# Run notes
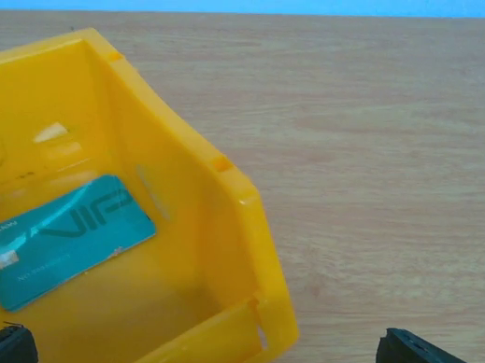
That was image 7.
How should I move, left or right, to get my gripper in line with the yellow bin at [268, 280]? Right
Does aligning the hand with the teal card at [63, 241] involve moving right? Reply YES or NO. NO
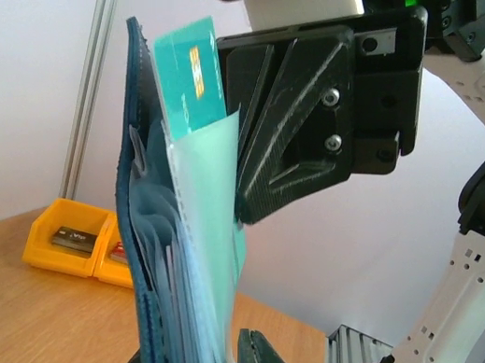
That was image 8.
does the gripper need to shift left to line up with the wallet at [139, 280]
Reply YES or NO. YES
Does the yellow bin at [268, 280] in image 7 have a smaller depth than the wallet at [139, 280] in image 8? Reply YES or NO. NO
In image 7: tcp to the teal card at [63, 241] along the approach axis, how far 10.2 cm
